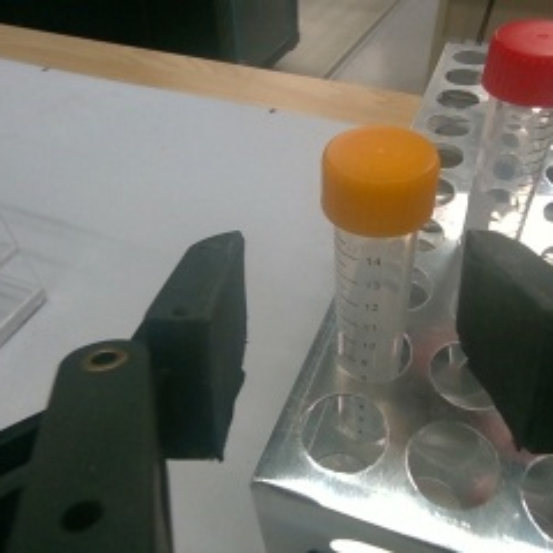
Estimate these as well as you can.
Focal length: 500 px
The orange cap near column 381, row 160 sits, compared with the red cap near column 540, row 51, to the left in the photo.
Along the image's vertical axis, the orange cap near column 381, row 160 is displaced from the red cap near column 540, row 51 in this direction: down.
